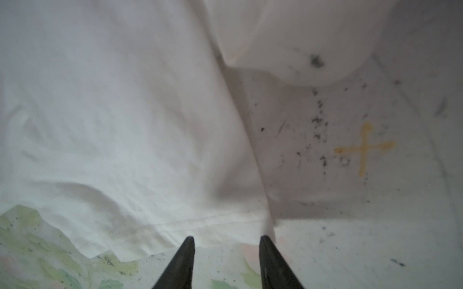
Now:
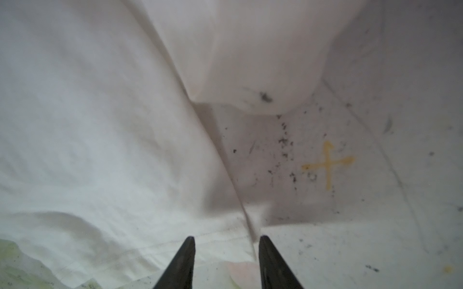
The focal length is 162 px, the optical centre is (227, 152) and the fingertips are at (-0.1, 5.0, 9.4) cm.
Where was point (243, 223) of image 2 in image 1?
[264, 206]
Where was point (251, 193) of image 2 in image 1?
[276, 175]
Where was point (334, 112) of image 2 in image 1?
[379, 90]
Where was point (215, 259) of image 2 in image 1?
[232, 241]
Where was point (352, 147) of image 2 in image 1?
[395, 130]
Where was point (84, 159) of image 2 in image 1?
[109, 128]
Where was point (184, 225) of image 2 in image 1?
[203, 204]
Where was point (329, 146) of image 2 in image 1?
[368, 128]
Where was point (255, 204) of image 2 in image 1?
[279, 187]
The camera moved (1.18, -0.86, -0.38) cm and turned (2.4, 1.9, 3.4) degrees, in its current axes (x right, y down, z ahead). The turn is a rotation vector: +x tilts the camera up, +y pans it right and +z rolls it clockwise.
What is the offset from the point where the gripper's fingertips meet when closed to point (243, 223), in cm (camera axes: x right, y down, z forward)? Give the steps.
Same point in image 1: (264, 206)
Lens distortion: small
With the camera's turn undone = (264, 206) rotated by (-2.4, -1.9, -3.4) degrees = (262, 211)
Parallax in x = 262 - 243 = 19 px
Pixels from centre = 262 - 227 = 35 px
Depth = (focal length × move right - pixels from centre × move ahead) / parallax = (162 × 1.18 - 35 × (-0.38)) / 19 = (191.16 - (-13.3)) / 19 = 204.46 / 19 = 10.8 cm
Right of the camera ≈ 1.1 cm
Down from the camera ≈ 4.4 cm
Offset = (right, down, depth) - fingertips = (1.1, 4.4, 10.8) - (-0.1, 5.0, 9.4) = (1.2, -0.6, 1.4) cm
Would the fingertips close on that exact spot? maybe
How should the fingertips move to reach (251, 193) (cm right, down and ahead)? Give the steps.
Same point in image 1: (276, 175)
Lens distortion: small
With the camera's turn undone = (276, 175) rotated by (-2.4, -1.9, -3.4) degrees = (272, 179)
Parallax in x = 272 - 251 = 21 px
Pixels from centre = 272 - 227 = 45 px
Depth = (focal length × move right - pixels from centre × move ahead) / parallax = (162 × 1.18 - 45 × (-0.38)) / 21 = (191.16 - (-17.1)) / 21 = 208.26 / 21 = 9.9 cm
Right of the camera ≈ 1.5 cm
Down from the camera ≈ 2.3 cm
Offset = (right, down, depth) - fingertips = (1.5, 2.3, 9.9) - (-0.1, 5.0, 9.4) = (1.6, -2.7, 0.5) cm
Would the fingertips close on that exact spot? no
